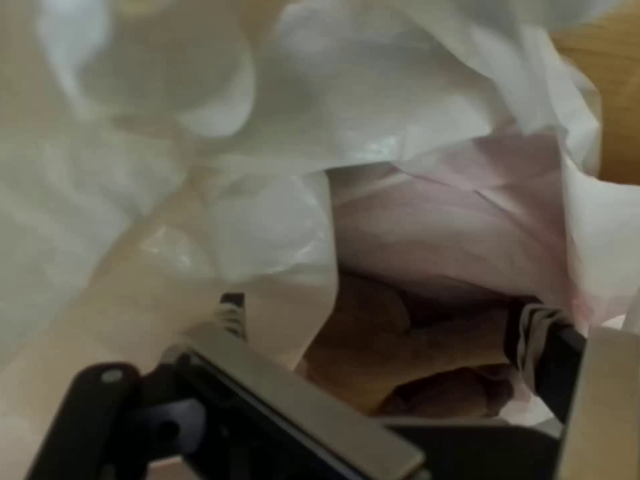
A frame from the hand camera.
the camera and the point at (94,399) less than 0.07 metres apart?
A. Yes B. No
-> B.
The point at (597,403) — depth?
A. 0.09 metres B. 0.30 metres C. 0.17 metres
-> A.
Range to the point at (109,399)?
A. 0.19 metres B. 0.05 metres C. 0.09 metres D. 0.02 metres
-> C.
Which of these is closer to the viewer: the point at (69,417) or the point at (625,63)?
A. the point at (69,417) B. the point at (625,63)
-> A.
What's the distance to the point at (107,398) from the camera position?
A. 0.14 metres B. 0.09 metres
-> B.
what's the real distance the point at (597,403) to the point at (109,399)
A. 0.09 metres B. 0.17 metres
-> A.
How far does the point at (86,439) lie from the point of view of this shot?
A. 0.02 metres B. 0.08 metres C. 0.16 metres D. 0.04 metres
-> B.
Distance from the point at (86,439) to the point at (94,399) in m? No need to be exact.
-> 0.01 metres
